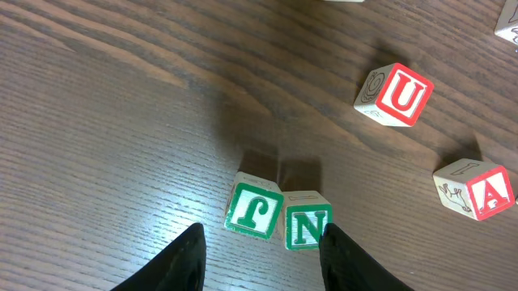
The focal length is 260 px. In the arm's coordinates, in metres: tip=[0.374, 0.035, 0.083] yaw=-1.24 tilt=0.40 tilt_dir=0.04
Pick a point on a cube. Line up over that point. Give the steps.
Cube: pixel (254, 205)
Where the gripper would land: (246, 195)
Error right in the picture ≈ 0.005 m
Error up in the picture ≈ -0.007 m
Picture right, in the arm's axes = (cos(yaw), sin(yaw)) = (cos(-1.24), sin(-1.24)) = (0.325, -0.946)
Picture up, in the arm's axes = (-sin(yaw), cos(yaw)) = (0.946, 0.325)
Move = error right * picture right + error up * picture up = 0.005 * (0.325, -0.946) + (-0.007) * (0.946, 0.325) = (-0.005, -0.007) m
Target = tip + move = (0.374, 0.035) + (-0.005, -0.007) = (0.369, 0.028) m
Length of the move = sqrt((-0.005)^2 + (-0.007)^2) = 0.009 m
Lined up to begin with (within 0.02 m)? 0.009 < 0.02, so yes
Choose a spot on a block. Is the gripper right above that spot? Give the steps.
Block: pixel (396, 91)
Where the gripper would land: (246, 195)
Error right in the picture ≈ 0.091 m
Error up in the picture ≈ 0.063 m
Picture right, in the arm's axes = (cos(yaw), sin(yaw)) = (cos(-1.24), sin(-1.24)) = (0.325, -0.946)
Picture up, in the arm's axes = (-sin(yaw), cos(yaw)) = (0.946, 0.325)
Move = error right * picture right + error up * picture up = 0.091 * (0.325, -0.946) + 0.063 * (0.946, 0.325) = (0.089, -0.066) m
Target = tip + move = (0.374, 0.035) + (0.089, -0.066) = (0.463, -0.031) m
Length of the move = sqrt(0.089^2 + (-0.066)^2) = 0.111 m
Lined up (within 0.02 m)? 0.111 >= 0.02, so no
